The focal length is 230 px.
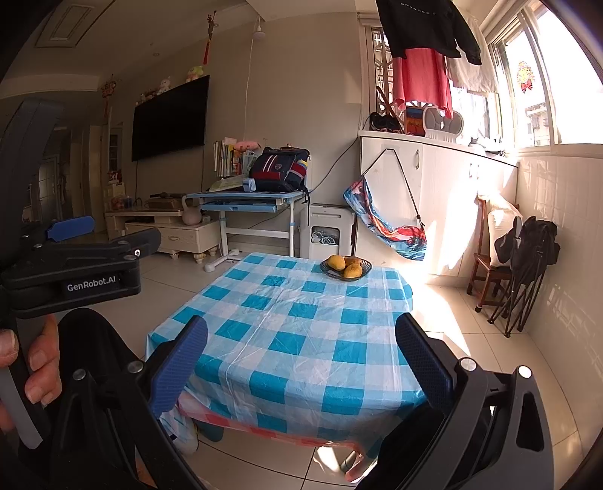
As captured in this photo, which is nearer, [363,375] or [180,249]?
[363,375]

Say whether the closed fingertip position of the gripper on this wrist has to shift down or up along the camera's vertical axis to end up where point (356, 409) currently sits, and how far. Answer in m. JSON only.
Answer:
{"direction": "down", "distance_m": 0.181}

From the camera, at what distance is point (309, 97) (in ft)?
4.87

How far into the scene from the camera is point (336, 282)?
612mm

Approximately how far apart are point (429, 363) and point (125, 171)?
336.9 cm

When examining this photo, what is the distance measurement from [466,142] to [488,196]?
0.43m

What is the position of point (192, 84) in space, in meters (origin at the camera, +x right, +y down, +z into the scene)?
(-1.046, -1.604, 1.591)

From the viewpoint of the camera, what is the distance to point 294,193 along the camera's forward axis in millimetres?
1309

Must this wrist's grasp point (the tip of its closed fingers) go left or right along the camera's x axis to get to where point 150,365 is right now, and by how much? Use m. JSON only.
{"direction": "left", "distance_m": 0.060}

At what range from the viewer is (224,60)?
1.49 m

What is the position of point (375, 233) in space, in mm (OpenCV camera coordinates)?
(469, -120, 1414)

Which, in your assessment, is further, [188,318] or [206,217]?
[206,217]

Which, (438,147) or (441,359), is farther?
(438,147)

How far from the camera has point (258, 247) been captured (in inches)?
79.00

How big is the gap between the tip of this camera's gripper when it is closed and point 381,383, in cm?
24.7

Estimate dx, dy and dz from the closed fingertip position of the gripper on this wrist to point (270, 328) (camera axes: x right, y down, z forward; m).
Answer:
(-0.061, 0.107, 0.296)

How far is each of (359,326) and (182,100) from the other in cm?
240.0

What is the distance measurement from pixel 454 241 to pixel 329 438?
147.8cm

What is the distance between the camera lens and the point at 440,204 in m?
1.28

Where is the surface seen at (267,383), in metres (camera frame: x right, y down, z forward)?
(-0.050, 0.187, 0.294)

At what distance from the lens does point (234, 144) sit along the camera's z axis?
5.607 feet

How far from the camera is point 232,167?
66.30 inches

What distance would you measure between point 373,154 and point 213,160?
1.38m

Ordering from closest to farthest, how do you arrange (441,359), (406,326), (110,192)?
(441,359)
(406,326)
(110,192)

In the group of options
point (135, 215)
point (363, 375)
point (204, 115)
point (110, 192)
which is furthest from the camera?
point (110, 192)

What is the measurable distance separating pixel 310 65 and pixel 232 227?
60.50 inches

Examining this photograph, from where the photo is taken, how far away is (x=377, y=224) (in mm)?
1388
